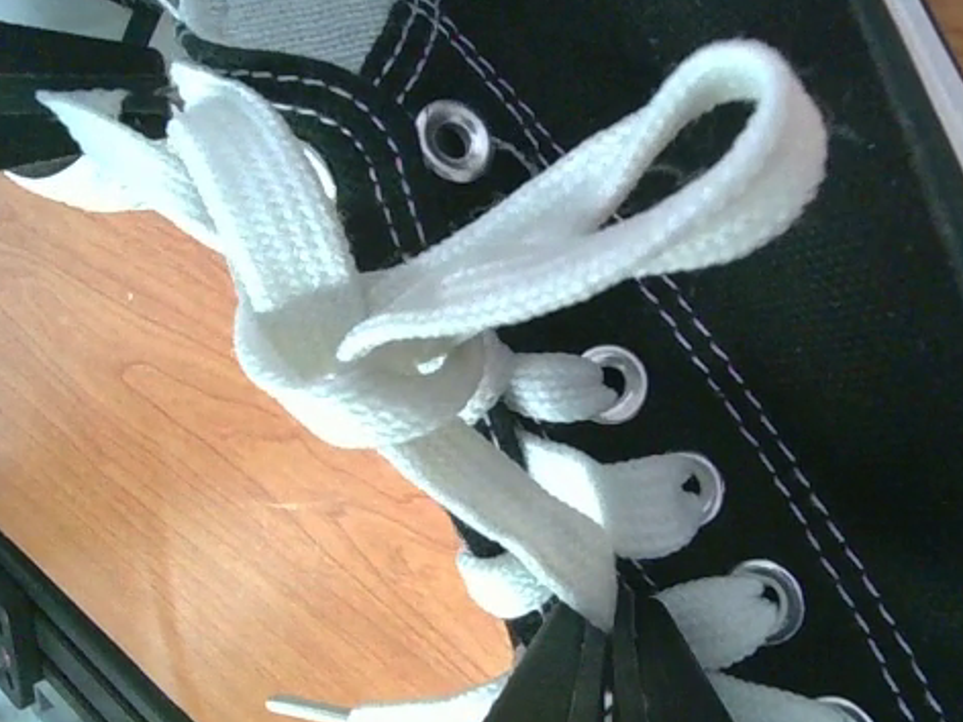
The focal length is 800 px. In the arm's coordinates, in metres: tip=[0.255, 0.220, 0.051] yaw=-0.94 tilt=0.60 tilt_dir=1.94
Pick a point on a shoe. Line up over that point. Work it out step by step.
Shoe: at (609, 194)
Spot straight below the gripper: (751, 504)
Error right in the image ~ 0.008 m (as if seen from straight overhead; perspective puts the point's pixel left of the landing spot)
Error up in the image ~ 0.054 m
Image right, in the arm's axes = (cos(yaw), sin(yaw)) = (cos(-0.94), sin(-0.94)) = (0.590, -0.808)
Image up, in the arm's axes = (-sin(yaw), cos(yaw)) = (0.808, 0.590)
Move = error right * image right + error up * image up = 0.008 * (0.590, -0.808) + 0.054 * (0.808, 0.590) = (0.048, 0.025) m
Target = tip + move = (0.255, 0.220) + (0.048, 0.025) = (0.303, 0.245) m
Distance to move = sqrt(0.048**2 + 0.025**2) = 0.054 m
Lined up to begin with (within 0.02 m)? 0.054 >= 0.02, so no
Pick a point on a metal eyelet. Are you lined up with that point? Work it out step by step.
Metal eyelet: at (455, 141)
Spot straight below the gripper: (751, 504)
Error right in the image ~ -0.025 m
Error up in the image ~ 0.056 m
Image right, in the arm's axes = (cos(yaw), sin(yaw)) = (cos(-0.94), sin(-0.94)) = (0.590, -0.808)
Image up, in the arm's axes = (-sin(yaw), cos(yaw)) = (0.808, 0.590)
Move = error right * image right + error up * image up = -0.025 * (0.590, -0.808) + 0.056 * (0.808, 0.590) = (0.030, 0.053) m
Target = tip + move = (0.255, 0.220) + (0.030, 0.053) = (0.285, 0.273) m
Distance to move = sqrt(0.030**2 + 0.053**2) = 0.061 m
Lined up (within 0.02 m)? 0.061 >= 0.02, so no
